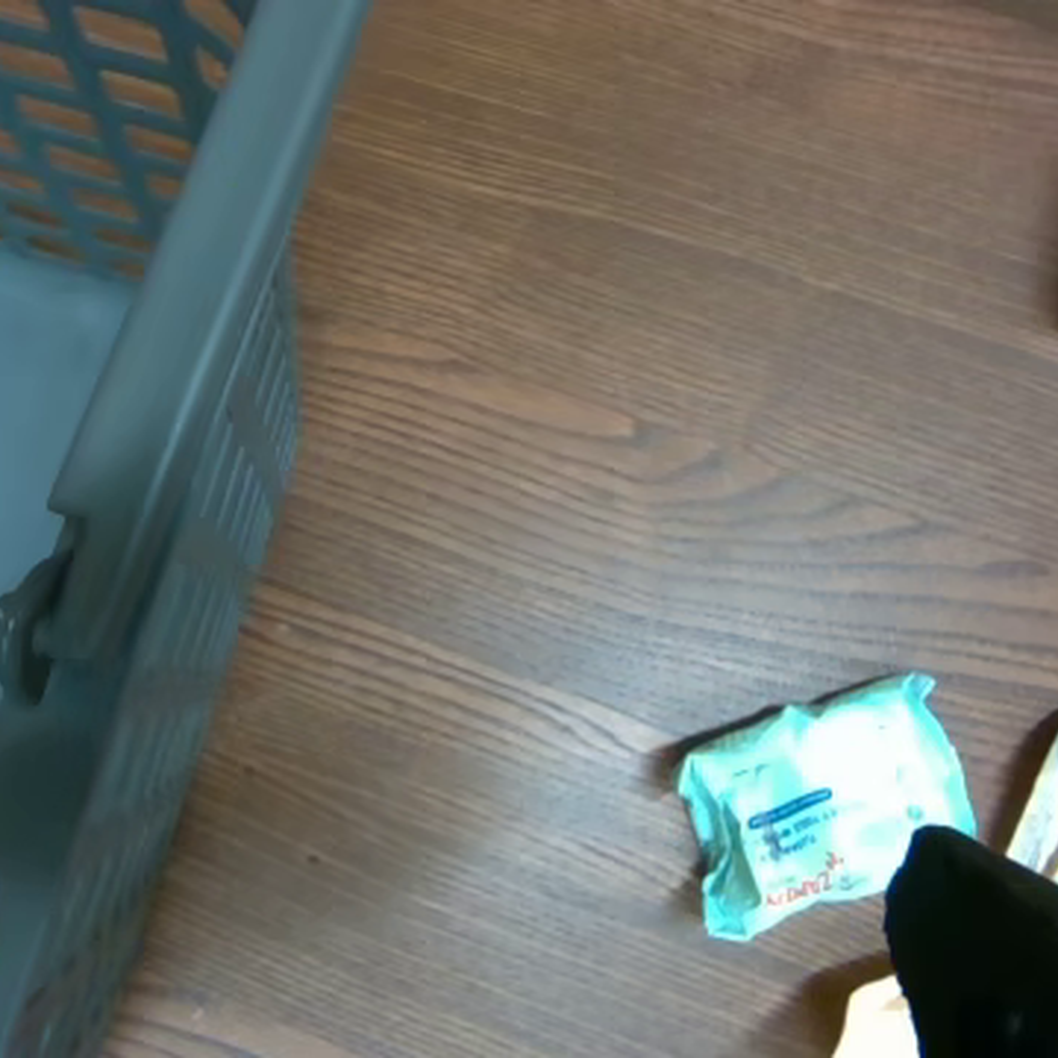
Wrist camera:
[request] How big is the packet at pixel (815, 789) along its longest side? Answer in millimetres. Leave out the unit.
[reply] 105
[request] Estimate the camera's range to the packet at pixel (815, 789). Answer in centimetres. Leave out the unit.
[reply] 36.6
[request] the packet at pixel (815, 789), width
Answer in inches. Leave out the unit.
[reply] 2.9
